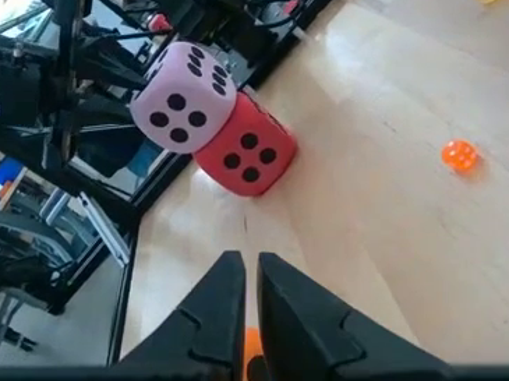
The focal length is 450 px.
The orange bead located at 459,152, left or right of the fingertips, and how much? Right: 13.9 cm.
Still short of the die located at 180,110 after the jaws advance 52 cm straight ahead? Write 1 for yes and 0 for no. 0
which way to nudge the arm for the die located at 180,110, left or right Left.
Tell me whether the jaws would still fall short of the orange bead located at 459,152 once pushed 8 cm along their axis. Write 1 for yes and 0 for no. 1
